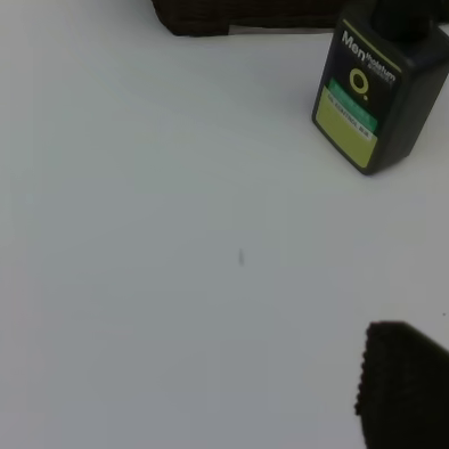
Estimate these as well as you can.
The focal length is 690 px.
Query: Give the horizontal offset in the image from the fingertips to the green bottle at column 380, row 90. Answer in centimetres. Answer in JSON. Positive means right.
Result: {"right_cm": 13.0}
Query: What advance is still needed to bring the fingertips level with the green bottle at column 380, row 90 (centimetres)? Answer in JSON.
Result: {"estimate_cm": 26.9}
